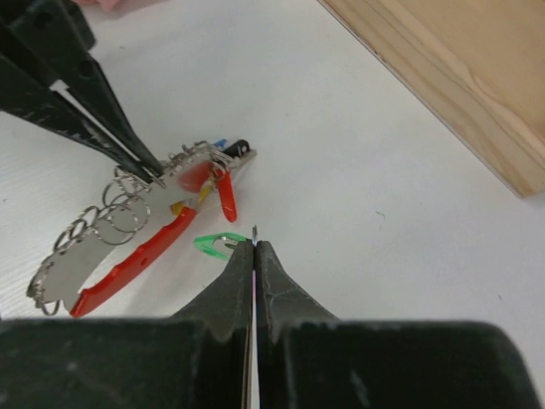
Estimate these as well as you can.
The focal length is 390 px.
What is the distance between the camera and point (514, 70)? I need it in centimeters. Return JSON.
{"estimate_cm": 41.4}
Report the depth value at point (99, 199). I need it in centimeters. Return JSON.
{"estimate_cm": 31.1}
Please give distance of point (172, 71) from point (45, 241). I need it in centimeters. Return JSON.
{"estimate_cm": 18.4}
